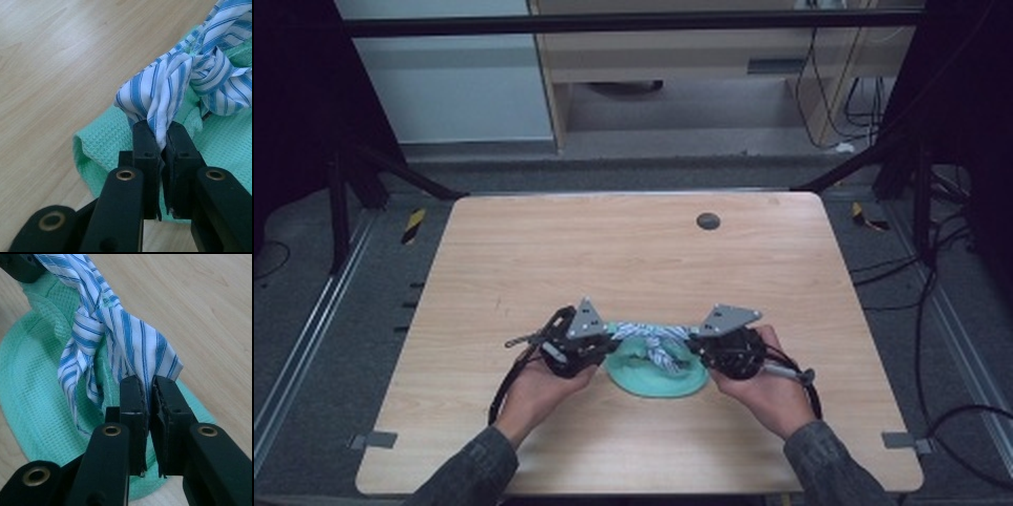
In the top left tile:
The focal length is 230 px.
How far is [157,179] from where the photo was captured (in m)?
0.08

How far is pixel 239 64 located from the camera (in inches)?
5.09

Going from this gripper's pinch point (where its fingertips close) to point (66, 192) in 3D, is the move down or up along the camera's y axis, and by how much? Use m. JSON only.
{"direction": "down", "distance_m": 0.039}

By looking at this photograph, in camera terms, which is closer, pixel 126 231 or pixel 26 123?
pixel 126 231

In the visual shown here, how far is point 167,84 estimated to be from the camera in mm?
90

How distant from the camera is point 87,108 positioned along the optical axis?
7.73 inches

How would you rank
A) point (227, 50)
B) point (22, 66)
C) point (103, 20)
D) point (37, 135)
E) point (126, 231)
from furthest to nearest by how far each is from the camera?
point (103, 20) → point (22, 66) → point (37, 135) → point (227, 50) → point (126, 231)

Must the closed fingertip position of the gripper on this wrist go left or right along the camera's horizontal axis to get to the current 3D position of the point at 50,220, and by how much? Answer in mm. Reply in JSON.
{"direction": "left", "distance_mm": 32}

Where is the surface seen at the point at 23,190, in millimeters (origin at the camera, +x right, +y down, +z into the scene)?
(-73, 46, 165)

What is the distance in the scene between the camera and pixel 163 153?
89mm

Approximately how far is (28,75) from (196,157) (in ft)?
0.66

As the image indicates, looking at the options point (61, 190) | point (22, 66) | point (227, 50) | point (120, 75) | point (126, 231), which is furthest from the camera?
point (22, 66)

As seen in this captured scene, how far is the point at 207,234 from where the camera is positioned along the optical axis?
0.06 m

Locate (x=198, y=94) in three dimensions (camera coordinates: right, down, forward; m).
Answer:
(0.040, -0.018, 0.125)

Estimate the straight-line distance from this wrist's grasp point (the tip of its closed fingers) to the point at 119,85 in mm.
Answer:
104

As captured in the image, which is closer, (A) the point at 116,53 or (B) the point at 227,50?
(B) the point at 227,50

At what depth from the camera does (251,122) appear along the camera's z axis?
0.17 meters

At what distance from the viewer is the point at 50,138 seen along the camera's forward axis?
0.610 ft

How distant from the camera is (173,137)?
0.286ft

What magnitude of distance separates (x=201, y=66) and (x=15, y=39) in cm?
23.4

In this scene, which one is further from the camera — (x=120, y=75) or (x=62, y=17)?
(x=62, y=17)

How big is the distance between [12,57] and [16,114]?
7.8 cm

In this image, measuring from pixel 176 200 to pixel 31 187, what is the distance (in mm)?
126

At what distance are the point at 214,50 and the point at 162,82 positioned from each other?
3.5cm

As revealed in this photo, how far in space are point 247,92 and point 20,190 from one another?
16.1 cm

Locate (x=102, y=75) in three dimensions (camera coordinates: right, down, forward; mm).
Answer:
(-22, -47, 214)

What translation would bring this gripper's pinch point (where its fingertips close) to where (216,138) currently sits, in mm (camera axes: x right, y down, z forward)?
(53, 1, 51)
